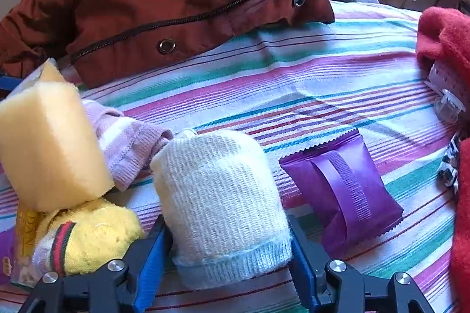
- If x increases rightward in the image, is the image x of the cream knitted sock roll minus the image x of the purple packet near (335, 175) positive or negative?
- Negative
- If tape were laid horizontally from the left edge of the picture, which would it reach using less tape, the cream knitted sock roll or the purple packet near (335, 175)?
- The cream knitted sock roll
